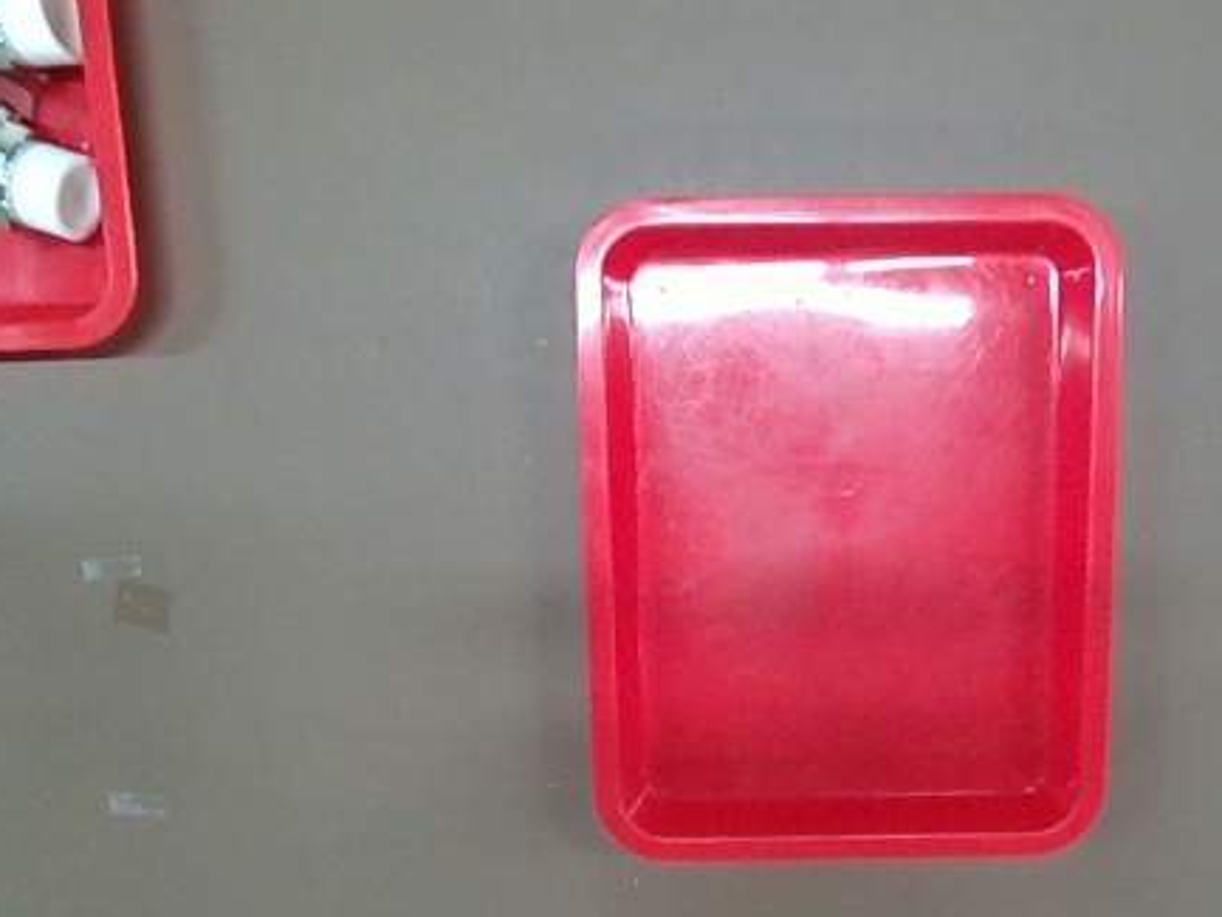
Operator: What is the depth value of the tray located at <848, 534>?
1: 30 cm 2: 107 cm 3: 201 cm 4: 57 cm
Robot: 4
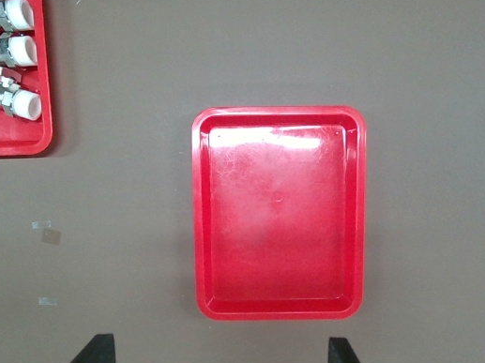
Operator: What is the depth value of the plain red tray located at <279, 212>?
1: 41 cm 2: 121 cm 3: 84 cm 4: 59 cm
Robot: 4
